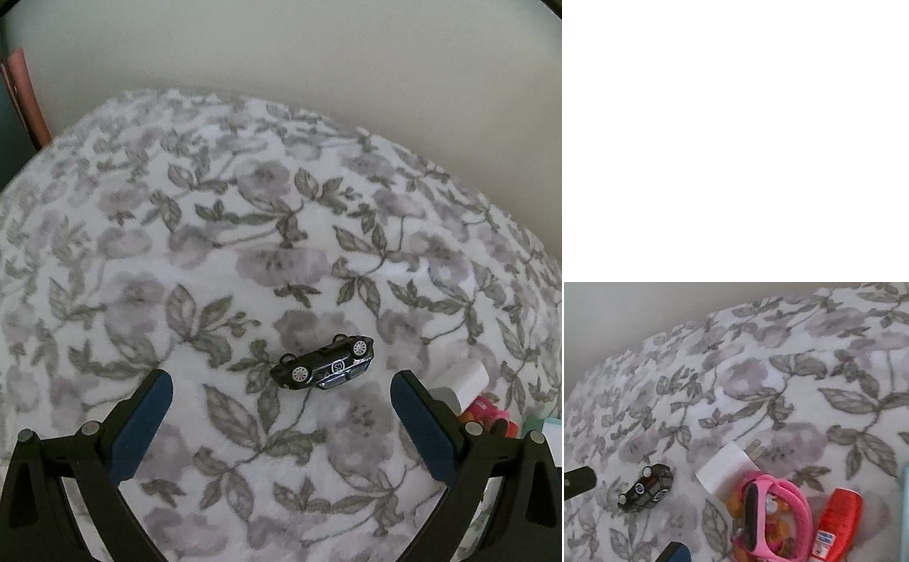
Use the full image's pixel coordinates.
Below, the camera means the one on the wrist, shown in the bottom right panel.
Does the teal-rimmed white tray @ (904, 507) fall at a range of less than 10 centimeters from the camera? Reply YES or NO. NO
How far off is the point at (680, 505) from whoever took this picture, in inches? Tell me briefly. The point at (680, 505) is at a depth of 10.4 inches.
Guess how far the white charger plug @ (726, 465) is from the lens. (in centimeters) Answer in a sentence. The distance between the lens and the white charger plug @ (726, 465) is 20.9 centimeters.
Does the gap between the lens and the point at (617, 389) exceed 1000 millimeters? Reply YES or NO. NO
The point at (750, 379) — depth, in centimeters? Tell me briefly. The point at (750, 379) is at a depth of 30.2 centimeters.
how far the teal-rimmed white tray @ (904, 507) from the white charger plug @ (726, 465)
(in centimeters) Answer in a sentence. The estimated distance from the white charger plug @ (726, 465) to the teal-rimmed white tray @ (904, 507) is 13.2 centimeters.
